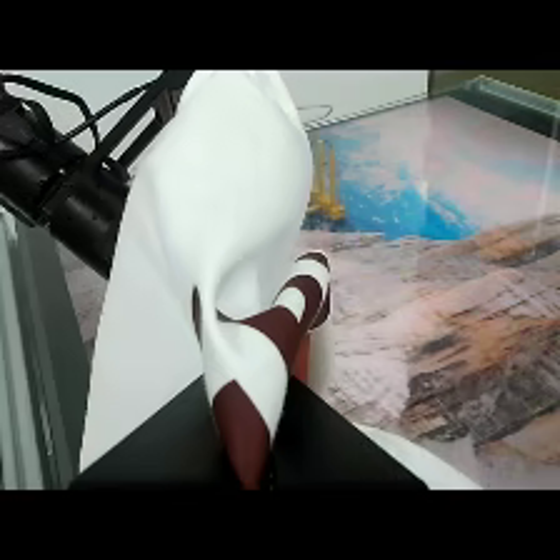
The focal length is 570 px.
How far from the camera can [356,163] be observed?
1009 millimetres

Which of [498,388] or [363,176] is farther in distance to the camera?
[363,176]

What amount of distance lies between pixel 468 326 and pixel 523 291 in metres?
0.096

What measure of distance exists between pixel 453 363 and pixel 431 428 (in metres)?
0.094

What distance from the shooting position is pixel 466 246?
0.760m

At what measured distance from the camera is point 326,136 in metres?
1.131

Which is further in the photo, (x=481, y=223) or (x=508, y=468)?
(x=481, y=223)

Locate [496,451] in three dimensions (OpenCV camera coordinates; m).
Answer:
(0.220, 0.123, 0.498)

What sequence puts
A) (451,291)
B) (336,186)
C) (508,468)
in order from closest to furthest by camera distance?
(508,468), (451,291), (336,186)

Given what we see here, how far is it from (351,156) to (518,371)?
1.919ft

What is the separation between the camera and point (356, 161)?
101.7 cm

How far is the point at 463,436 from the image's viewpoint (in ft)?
1.687

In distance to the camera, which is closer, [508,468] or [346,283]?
[508,468]

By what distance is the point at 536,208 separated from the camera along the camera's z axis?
2.681ft

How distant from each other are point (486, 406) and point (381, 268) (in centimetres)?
25.3

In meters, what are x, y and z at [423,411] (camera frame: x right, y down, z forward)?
(0.172, 0.096, 0.543)

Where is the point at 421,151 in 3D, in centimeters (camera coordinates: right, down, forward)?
(31.9, -28.3, 102.0)

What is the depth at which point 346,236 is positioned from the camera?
0.815 m

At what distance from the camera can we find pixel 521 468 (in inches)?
18.92

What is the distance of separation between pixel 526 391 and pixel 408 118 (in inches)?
30.09

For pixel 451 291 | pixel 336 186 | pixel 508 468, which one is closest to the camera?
pixel 508 468

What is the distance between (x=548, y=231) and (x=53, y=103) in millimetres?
783

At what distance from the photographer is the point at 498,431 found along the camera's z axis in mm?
514
